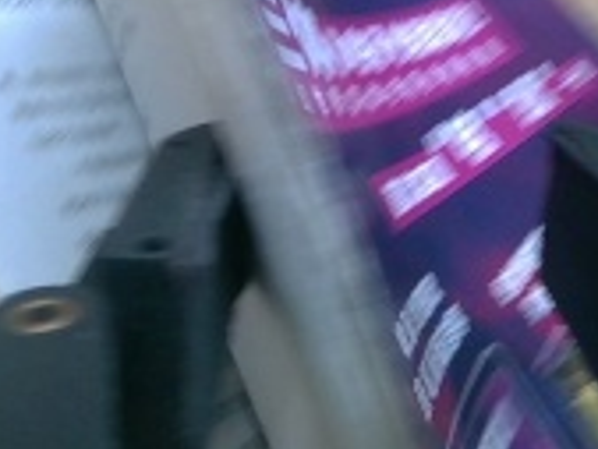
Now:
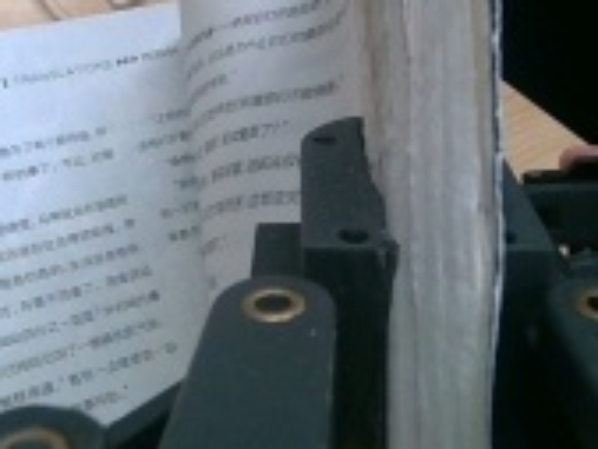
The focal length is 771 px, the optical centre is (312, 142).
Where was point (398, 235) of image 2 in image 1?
moved
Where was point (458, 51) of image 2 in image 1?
moved
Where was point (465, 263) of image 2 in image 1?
moved
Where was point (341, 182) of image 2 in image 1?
on the gripper
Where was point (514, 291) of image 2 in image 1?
on the gripper
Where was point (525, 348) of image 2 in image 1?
on the gripper
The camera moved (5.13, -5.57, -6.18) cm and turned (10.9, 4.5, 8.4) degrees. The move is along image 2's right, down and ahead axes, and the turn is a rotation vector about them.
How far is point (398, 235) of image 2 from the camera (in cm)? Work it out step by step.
Same point in image 1: it moved, so can't triangulate
Depth by eye ≈ 8.2 cm
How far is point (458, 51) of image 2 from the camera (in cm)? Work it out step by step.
Same point in image 1: it moved, so can't triangulate
Depth by eye ≈ 8.0 cm
